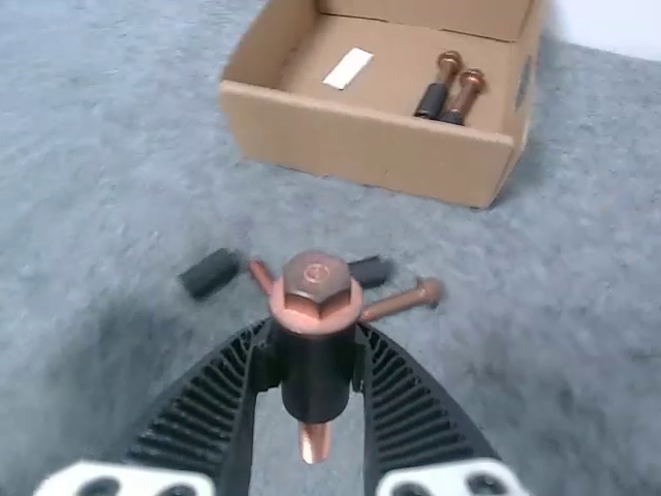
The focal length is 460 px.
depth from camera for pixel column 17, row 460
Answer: 25.1 cm.
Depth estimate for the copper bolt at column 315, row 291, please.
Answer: Around 10.7 cm.
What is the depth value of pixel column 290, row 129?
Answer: 30.3 cm or so.
